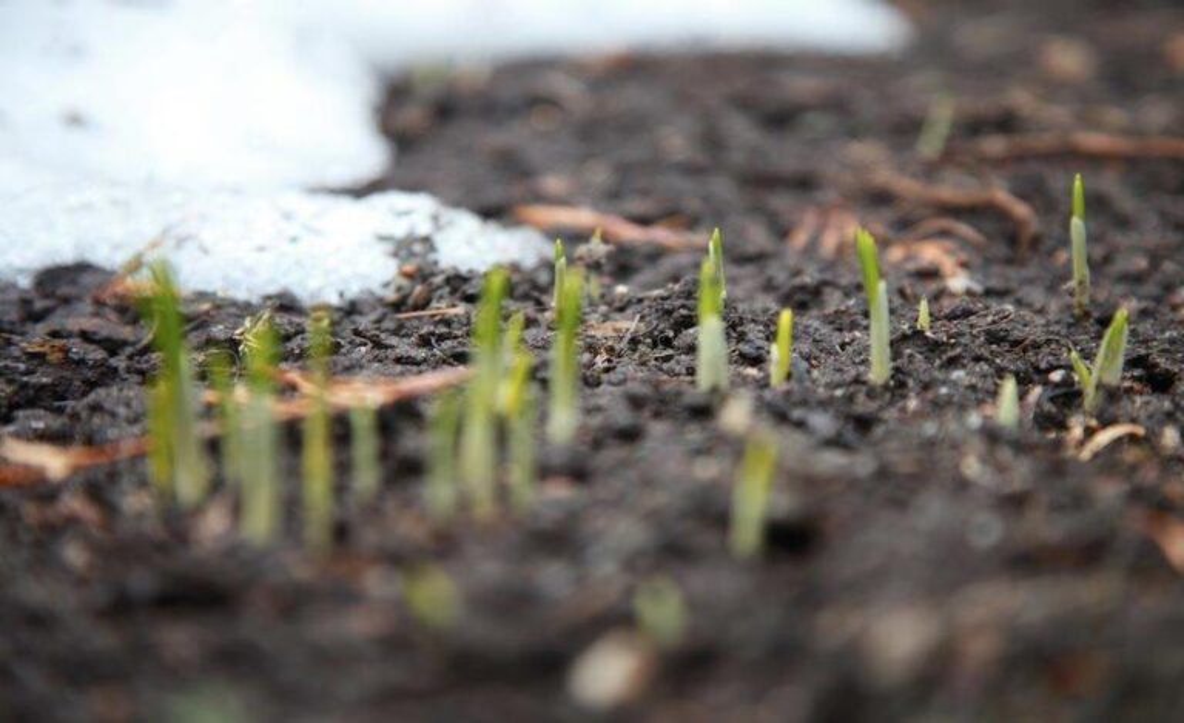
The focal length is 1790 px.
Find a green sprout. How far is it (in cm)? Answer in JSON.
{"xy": [173, 400], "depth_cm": 39.3}
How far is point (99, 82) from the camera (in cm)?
66.2
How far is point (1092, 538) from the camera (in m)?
0.38
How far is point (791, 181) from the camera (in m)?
0.69
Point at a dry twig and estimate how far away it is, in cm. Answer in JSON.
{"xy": [606, 227], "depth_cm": 62.4}
